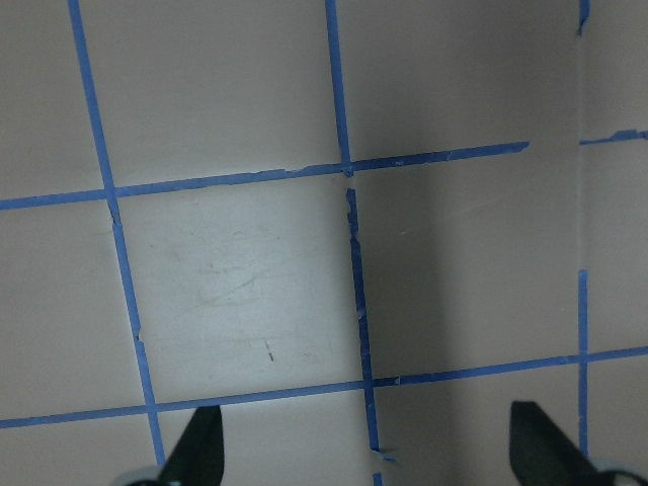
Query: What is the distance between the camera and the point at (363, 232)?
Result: 49.0 centimeters
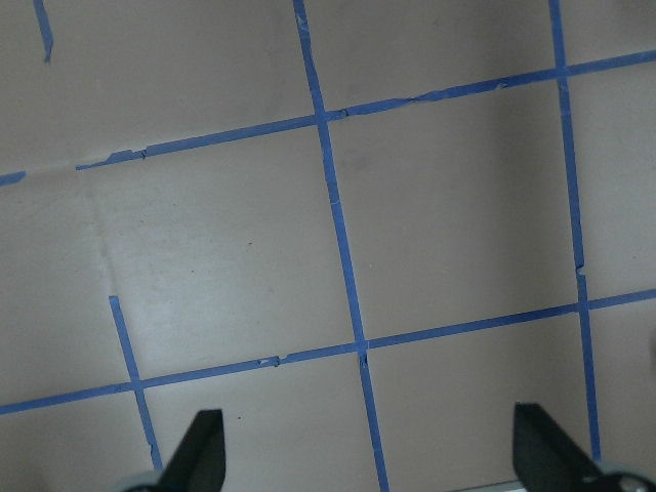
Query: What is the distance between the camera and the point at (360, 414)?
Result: 52.8 centimeters
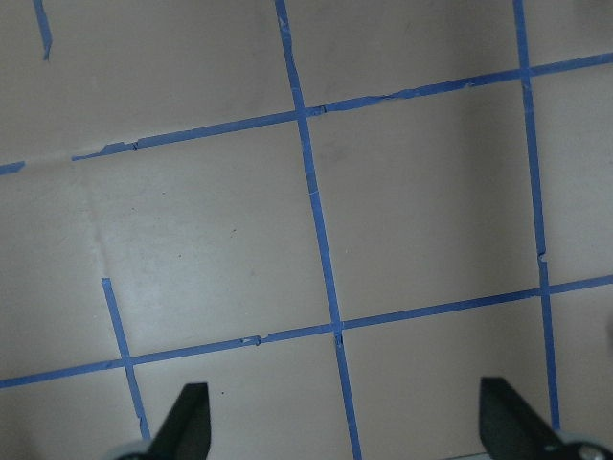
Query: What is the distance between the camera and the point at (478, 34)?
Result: 45.9 centimeters
